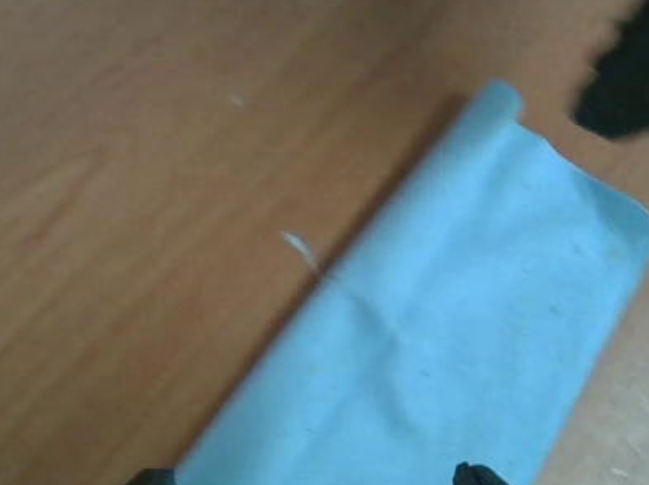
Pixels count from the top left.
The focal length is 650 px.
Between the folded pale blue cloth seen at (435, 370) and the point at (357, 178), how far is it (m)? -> approx. 0.053 metres
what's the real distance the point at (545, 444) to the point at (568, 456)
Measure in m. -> approx. 0.007 metres
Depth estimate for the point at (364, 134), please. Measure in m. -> approx. 0.173 metres
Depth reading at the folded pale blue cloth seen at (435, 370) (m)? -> approx. 0.159 metres
